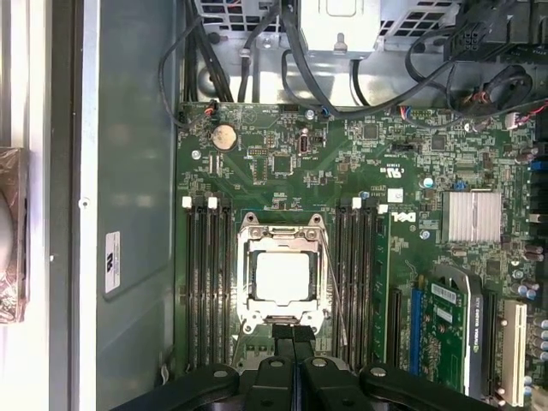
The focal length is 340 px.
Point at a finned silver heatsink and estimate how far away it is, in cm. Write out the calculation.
Pixel: (471, 215)
Opposite edges: (444, 216), (500, 217)
Span in the image = sqrt((500 - 444)**2 + (217 - 216)**2) = 56 px
Real span ~ 4.7 cm
Distance from the camera = focal length * real span / span in the image = 340 * 4.7 / 56 = 28.5 cm
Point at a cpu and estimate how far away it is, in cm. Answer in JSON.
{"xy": [282, 277], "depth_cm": 28.3}
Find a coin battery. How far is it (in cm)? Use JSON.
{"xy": [223, 136], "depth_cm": 28.1}
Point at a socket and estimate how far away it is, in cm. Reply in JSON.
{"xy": [246, 258], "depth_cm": 28.8}
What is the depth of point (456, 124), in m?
0.29
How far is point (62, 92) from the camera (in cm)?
13.6
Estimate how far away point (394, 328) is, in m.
0.29
